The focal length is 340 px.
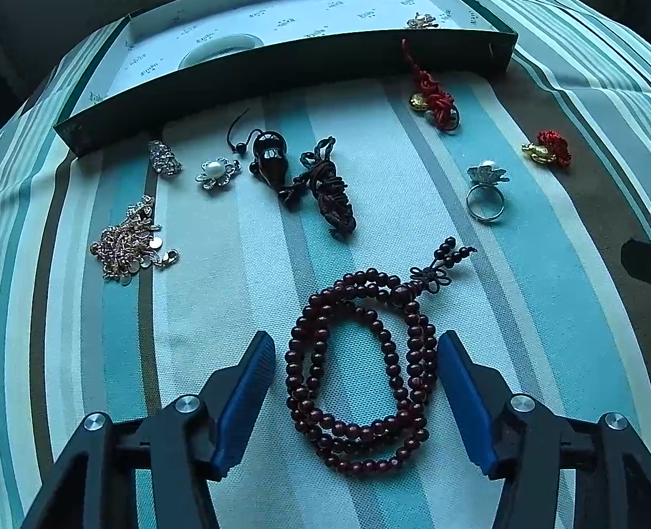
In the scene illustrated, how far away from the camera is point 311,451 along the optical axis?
0.110 meters

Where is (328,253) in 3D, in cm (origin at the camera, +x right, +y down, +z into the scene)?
(0.1, -0.5, 14.3)

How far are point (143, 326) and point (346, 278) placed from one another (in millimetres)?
95

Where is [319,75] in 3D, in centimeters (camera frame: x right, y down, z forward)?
(-0.6, -11.9, 18.8)

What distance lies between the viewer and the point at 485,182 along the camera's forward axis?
0.146m

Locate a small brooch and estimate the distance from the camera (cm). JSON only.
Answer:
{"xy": [422, 20], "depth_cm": 20.0}

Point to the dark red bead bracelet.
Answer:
(362, 372)

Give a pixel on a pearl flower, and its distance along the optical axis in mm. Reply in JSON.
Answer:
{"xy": [217, 170], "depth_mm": 162}

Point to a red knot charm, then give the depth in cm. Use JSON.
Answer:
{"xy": [434, 90], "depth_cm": 16.8}

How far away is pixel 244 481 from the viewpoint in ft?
0.346

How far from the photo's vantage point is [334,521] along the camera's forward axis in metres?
0.097

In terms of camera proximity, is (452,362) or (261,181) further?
(261,181)

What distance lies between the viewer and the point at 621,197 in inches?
5.61

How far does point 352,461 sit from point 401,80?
8.46 inches

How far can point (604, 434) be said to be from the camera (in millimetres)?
53

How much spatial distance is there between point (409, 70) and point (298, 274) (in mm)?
159

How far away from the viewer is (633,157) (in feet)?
0.508

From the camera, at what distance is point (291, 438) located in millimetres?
112

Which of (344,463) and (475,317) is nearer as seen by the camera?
(344,463)

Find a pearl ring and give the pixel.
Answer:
[485, 192]

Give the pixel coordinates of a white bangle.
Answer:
[221, 50]

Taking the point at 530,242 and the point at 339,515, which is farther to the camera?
the point at 530,242

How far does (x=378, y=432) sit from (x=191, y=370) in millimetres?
78
